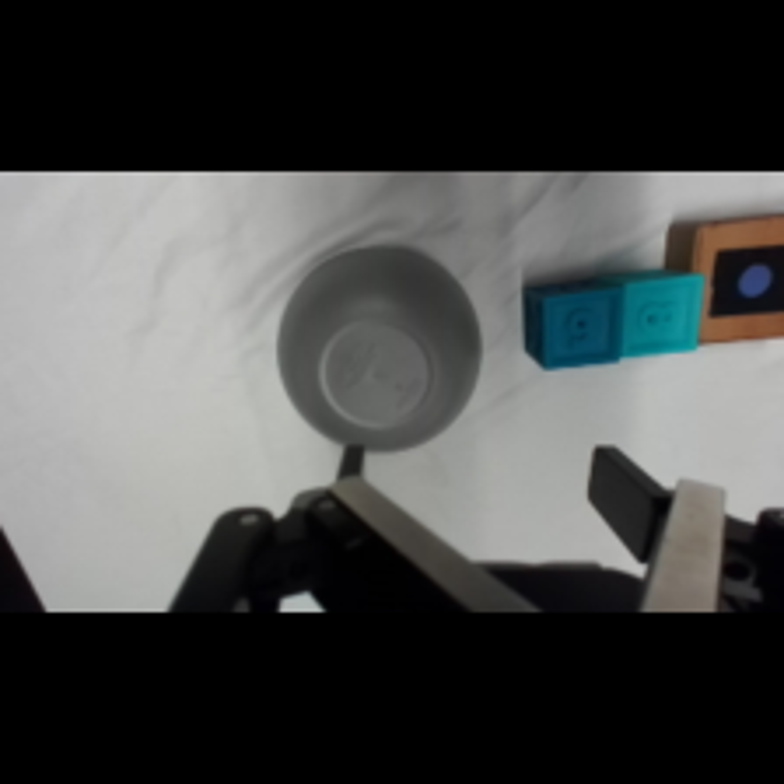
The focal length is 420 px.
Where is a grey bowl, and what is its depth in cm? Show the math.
Position in the image: (379, 348)
Edge pixels: (281, 350), (481, 350)
Size in the image = 481 - 281 = 200 px
True size ≈ 15.5 cm
Depth = focal length * true size / size in the image = 420 * 15.5 / 200 = 32.5 cm
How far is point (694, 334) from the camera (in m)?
0.315
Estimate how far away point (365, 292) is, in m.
0.306
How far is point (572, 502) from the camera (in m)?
0.421
